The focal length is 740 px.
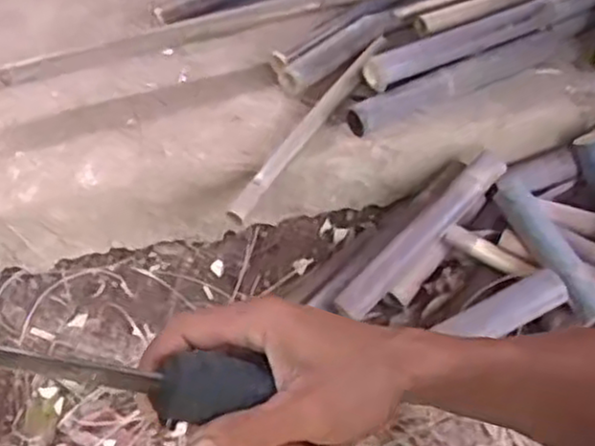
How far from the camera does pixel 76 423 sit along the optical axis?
1.542 metres

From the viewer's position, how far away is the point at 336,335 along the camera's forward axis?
384 millimetres

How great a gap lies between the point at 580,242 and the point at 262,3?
993 millimetres

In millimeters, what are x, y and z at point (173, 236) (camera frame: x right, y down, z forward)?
(-289, 33, 1730)

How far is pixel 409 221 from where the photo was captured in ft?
5.521

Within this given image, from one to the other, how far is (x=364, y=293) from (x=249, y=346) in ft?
4.190

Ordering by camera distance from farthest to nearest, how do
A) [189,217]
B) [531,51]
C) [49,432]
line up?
[531,51], [189,217], [49,432]

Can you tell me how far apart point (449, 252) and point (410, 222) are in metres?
0.135

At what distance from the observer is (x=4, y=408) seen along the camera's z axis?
5.211ft

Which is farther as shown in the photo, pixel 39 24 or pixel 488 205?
pixel 39 24

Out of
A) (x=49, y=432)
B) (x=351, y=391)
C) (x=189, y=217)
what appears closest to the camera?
(x=351, y=391)

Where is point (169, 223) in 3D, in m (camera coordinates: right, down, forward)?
(-0.295, 0.001, 1.695)

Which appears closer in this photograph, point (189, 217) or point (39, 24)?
point (189, 217)

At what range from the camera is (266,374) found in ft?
1.254

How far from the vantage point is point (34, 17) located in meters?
2.017

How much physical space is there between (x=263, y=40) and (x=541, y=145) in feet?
2.419

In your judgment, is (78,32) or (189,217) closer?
(189,217)

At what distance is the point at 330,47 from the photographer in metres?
1.885

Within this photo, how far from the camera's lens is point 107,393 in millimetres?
1570

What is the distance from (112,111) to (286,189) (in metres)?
0.473

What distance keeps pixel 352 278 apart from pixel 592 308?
0.506 metres

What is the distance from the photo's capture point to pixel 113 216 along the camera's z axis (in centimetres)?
165.3

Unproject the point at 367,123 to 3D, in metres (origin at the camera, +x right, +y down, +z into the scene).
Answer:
(0.158, -0.225, 1.685)
